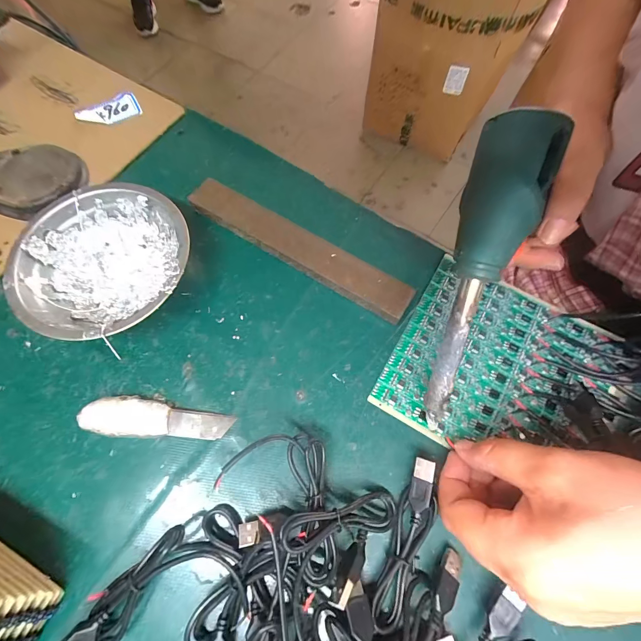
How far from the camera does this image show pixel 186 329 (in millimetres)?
253

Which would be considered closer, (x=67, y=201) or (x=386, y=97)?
(x=67, y=201)

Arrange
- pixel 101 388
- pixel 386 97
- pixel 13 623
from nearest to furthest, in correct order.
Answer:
pixel 13 623
pixel 101 388
pixel 386 97

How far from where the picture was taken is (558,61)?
27.2 centimetres

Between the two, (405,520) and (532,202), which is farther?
(405,520)

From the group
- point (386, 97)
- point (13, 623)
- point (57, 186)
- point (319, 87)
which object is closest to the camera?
point (13, 623)

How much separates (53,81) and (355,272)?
0.371 metres

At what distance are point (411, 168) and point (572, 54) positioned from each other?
97.0 centimetres

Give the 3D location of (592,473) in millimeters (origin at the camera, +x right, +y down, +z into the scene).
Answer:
(128, 72, 148)

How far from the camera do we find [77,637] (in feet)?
0.572

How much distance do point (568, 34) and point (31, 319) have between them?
47.9 cm

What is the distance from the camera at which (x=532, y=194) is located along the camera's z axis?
0.549 feet

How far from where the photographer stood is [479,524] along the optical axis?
0.160m

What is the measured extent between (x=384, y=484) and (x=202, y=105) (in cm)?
119.5

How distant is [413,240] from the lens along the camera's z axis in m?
0.279

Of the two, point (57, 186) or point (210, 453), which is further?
point (57, 186)

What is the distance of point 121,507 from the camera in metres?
0.210

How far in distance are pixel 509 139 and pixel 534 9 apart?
1139mm

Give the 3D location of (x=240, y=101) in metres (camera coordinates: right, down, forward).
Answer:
(-0.262, -0.719, 1.035)

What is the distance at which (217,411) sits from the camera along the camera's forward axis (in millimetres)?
230

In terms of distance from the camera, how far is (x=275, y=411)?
23.1 cm

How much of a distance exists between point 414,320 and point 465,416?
0.080 metres

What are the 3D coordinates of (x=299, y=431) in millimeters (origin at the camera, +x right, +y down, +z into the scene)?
(-15, 79, 227)
